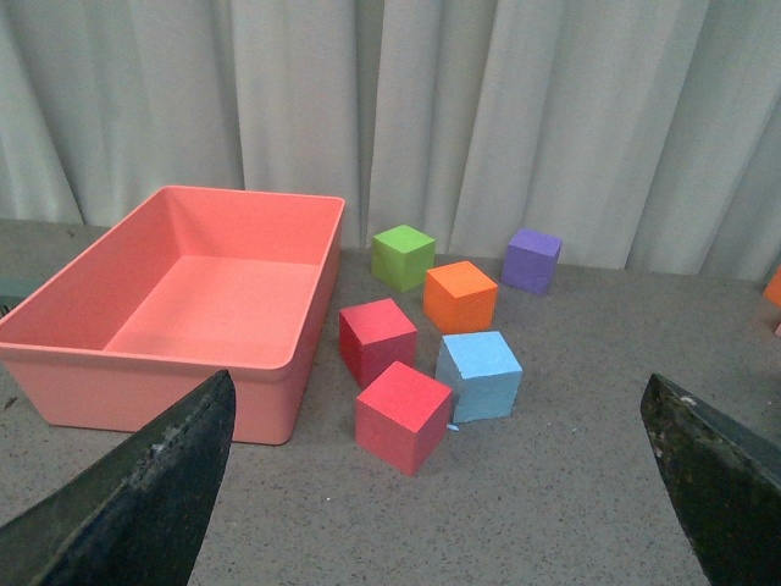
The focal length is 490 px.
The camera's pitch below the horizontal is 33°.
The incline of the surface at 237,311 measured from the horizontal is 0°.
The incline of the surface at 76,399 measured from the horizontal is 84°.
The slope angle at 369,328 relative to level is 1°.
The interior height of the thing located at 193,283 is 10.2cm.
